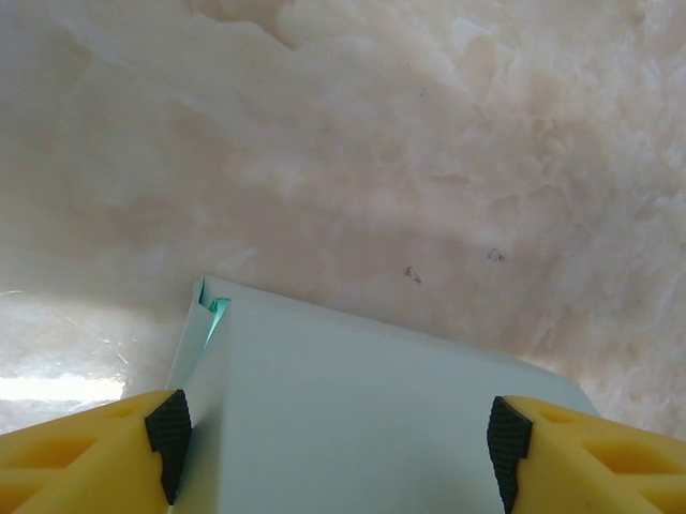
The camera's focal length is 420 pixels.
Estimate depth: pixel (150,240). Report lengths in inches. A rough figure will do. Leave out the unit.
6
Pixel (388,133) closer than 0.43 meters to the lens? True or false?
True
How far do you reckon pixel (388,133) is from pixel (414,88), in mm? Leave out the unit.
22
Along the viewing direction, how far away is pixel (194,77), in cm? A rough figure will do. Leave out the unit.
14
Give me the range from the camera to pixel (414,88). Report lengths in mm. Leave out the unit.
173
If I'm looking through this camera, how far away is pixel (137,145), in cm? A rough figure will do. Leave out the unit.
13
